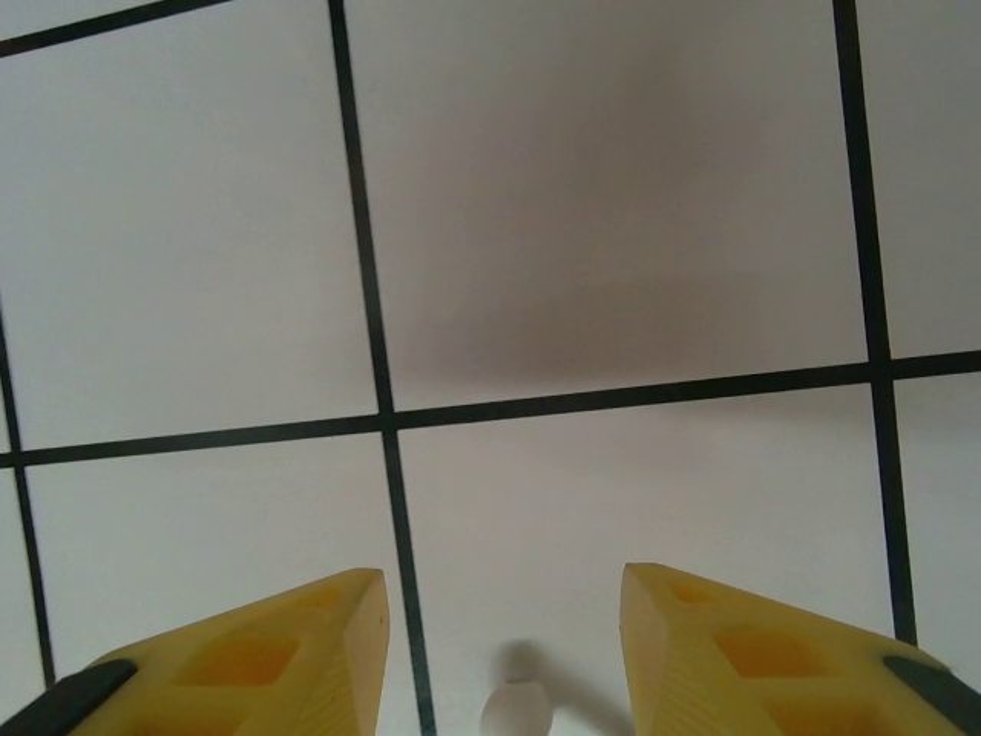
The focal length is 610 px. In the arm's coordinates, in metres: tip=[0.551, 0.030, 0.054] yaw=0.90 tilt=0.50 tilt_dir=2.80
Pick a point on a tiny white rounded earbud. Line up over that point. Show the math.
Tiny white rounded earbud: at (515, 710)
Going straight down, the gripper lands at: (532, 535)
Offset right in the picture ≈ -0.003 m
Offset up in the picture ≈ -0.036 m
Picture right, in the arm's axes = (cos(yaw), sin(yaw)) = (cos(0.90), sin(0.90)) = (0.622, 0.783)
Picture up, in the arm's axes = (-sin(yaw), cos(yaw)) = (-0.783, 0.622)
Move = offset right × picture right + offset up × picture up = -0.003 × (0.622, 0.783) + (-0.036) × (-0.783, 0.622) = (0.026, -0.025) m
Target = tip + move = (0.551, 0.030) + (0.026, -0.025) = (0.577, 0.005) m
Distance to move = √(0.026² + (-0.025)²) = 0.036 m
Lined up to begin with (within 0.02 m)? 0.036 ≥ 0.02, so no
